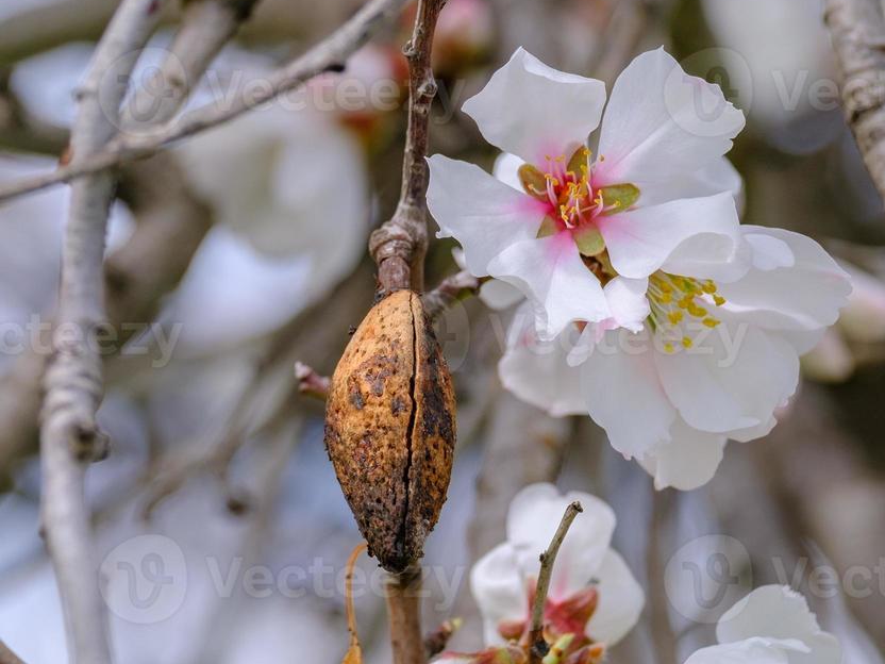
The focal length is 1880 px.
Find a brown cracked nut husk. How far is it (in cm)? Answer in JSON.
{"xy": [394, 430], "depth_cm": 24.2}
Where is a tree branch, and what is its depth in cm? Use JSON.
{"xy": [414, 173], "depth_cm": 25.9}
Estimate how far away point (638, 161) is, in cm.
27.3
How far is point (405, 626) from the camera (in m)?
0.26
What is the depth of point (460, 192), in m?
0.26
